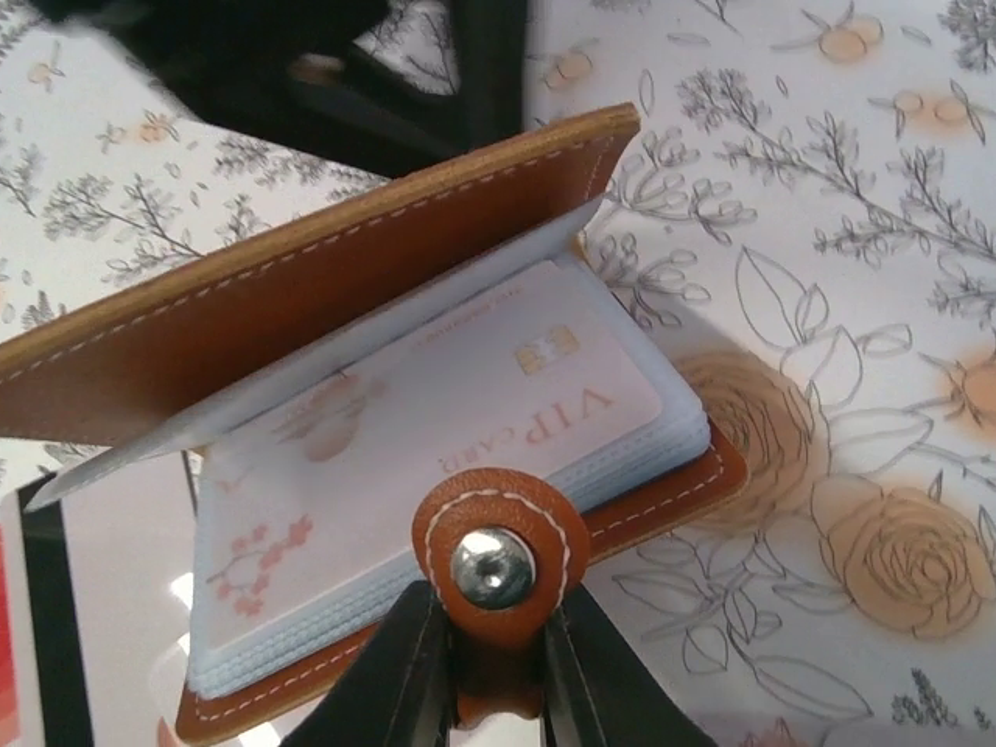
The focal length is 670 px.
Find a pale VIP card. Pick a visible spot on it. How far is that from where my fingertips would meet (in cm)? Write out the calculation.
Where the fingertips would meet: pixel (503, 617), depth ≈ 9.5 cm
Pale VIP card: pixel (512, 388), depth ≈ 10.1 cm
Ahead = object depth - fingertip depth = 10.1 - 9.5 = 0.6 cm
Right of the fingertips ≈ 0.1 cm
Down from the fingertips ≈ -3.3 cm
Straight-line distance = √(ahead² + right² + down²) = √(0.6² + 0.1² + (-3.3)²) = 3.4 cm
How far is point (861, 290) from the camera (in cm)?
14.3
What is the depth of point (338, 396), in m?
0.11
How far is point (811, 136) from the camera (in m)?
0.16
